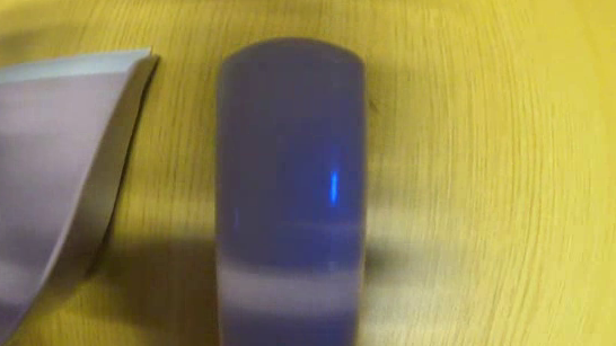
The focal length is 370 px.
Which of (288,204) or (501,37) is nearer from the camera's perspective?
(288,204)

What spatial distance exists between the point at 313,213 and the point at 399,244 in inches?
2.77

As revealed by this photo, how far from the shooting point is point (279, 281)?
73mm

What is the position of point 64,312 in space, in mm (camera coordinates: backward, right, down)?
(-127, -113, 70)

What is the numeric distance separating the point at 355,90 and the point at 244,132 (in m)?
0.028

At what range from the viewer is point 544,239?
13.4cm

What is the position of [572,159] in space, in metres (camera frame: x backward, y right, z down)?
(-0.136, 0.123, -0.013)

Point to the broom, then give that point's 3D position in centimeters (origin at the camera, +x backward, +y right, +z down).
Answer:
[291,238], at (-7.3, -0.3, 1.5)

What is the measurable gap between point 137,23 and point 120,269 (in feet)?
0.400

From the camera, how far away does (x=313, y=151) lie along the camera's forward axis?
75mm

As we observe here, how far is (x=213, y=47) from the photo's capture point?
0.134 meters

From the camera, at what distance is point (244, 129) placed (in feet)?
0.253

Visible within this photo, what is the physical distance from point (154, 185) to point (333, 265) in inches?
3.45

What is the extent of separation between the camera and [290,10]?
0.135 metres

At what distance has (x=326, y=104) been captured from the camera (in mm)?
77

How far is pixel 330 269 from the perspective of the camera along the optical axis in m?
0.075

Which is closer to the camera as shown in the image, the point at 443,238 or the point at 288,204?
the point at 288,204
